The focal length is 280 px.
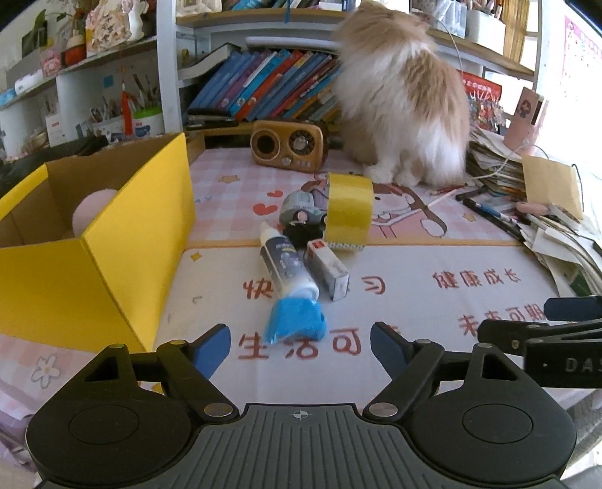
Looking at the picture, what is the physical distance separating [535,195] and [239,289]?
0.559 m

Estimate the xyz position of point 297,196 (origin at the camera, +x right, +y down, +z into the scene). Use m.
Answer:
(-0.005, -0.066, 0.289)

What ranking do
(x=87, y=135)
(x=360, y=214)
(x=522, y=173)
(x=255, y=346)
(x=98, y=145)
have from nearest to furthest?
(x=255, y=346) < (x=360, y=214) < (x=522, y=173) < (x=98, y=145) < (x=87, y=135)

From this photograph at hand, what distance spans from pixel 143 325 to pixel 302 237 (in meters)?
0.175

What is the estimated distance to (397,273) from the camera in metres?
0.283

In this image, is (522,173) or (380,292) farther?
(522,173)

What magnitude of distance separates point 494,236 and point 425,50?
0.304 m

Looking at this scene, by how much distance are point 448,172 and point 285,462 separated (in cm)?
48.6

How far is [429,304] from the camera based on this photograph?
0.249m

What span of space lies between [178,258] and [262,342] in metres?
0.137

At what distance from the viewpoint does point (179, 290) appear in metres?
0.251

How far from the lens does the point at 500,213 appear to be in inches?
14.92

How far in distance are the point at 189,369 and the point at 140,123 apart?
74.9 cm

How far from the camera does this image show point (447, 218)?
1.249ft

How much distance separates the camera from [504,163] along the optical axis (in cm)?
42.9

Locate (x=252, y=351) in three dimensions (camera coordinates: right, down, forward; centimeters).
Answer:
(-3.8, 7.0, 20.7)

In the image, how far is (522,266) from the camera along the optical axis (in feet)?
0.979

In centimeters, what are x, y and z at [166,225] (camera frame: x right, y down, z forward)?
(-12.9, -3.3, 24.6)

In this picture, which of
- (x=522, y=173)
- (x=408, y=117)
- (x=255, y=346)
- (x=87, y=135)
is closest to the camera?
(x=255, y=346)

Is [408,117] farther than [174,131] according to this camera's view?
No

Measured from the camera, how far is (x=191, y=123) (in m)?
0.581

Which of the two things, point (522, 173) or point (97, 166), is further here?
point (522, 173)

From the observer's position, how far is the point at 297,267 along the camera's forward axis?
236 mm
